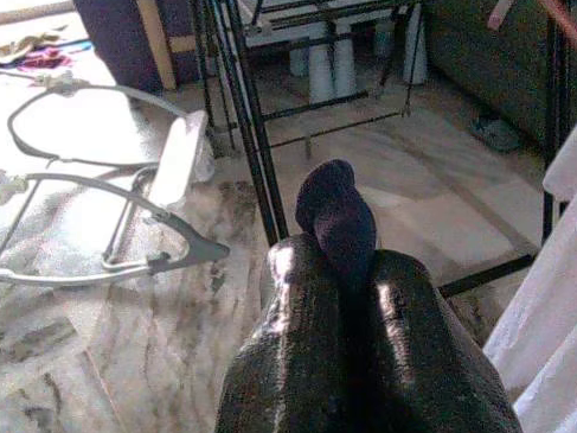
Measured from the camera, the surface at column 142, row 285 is 0.988 meters away.
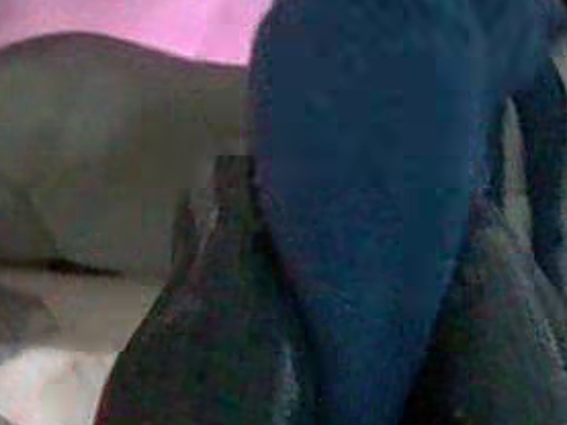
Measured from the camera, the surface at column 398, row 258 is 0.065 meters away.
